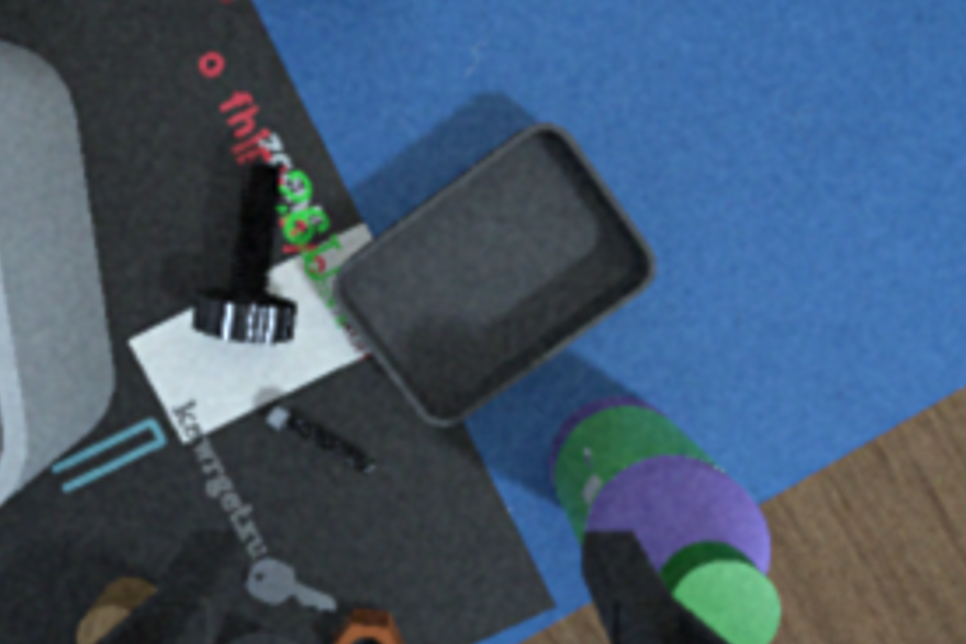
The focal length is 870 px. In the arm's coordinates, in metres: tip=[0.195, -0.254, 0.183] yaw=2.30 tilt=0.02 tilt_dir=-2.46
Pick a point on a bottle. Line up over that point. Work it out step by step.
Bottle: pixel (670, 512)
Where the gripper would land: (409, 315)
Gap right in the image ≈ 0.077 m
Gap up in the image ≈ -0.043 m
Image right, in the arm's axes = (cos(yaw), sin(yaw)) = (cos(2.30), sin(2.30)) = (-0.666, 0.746)
Image up, in the arm's axes = (-sin(yaw), cos(yaw)) = (-0.746, -0.666)
Move = gap right · image right + gap up · image up = 0.077 · (-0.666, 0.746) + (-0.043) · (-0.746, -0.666) = (-0.019, 0.086) m
New position = tip + move = (0.195, -0.254) + (-0.019, 0.086) = (0.176, -0.168) m
Distance to move = √((-0.019)² + 0.086²) = 0.088 m
Lined up before moving (within 0.02 m)? 0.088 ≥ 0.02, so no
